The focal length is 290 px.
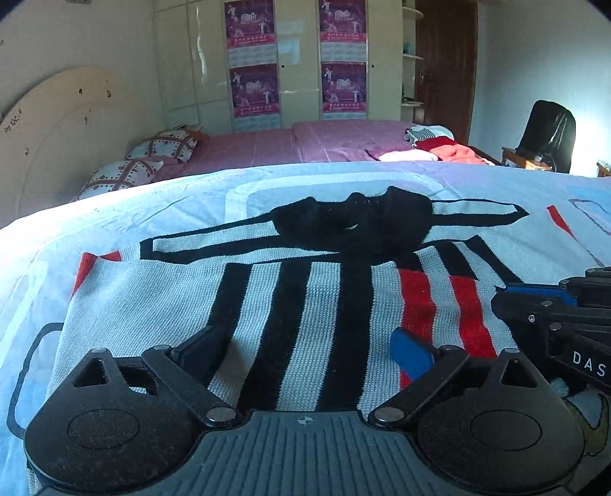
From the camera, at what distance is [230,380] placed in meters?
0.12

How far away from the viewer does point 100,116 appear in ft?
3.31

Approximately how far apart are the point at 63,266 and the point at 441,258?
335 millimetres

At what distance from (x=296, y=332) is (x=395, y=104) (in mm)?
2637

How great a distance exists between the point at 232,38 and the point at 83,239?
226.2 centimetres

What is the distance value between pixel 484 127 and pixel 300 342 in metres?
3.63

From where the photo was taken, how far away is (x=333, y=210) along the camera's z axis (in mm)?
248

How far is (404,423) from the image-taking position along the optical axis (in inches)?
2.30

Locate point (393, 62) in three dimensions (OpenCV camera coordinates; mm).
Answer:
(741, -1729, 1924)

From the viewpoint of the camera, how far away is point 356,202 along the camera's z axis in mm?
256

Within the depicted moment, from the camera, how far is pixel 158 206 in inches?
11.25

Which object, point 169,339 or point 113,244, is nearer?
point 169,339

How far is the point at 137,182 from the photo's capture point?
2.846 feet

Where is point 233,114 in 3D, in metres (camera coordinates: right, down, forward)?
(-0.601, -1.239, 2.078)

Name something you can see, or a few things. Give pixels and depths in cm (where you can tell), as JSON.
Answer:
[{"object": "black chair", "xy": [550, 130]}, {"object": "pink bed", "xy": [306, 145], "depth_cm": 125.4}, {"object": "bed cover", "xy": [153, 214], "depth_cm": 27.2}, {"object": "black collar", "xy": [355, 225], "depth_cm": 22.9}, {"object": "small knit sweater", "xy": [306, 298], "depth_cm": 15.6}, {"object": "wardrobe", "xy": [294, 57], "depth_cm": 184.4}]

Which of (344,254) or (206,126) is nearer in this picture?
(344,254)

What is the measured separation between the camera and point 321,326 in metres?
0.14
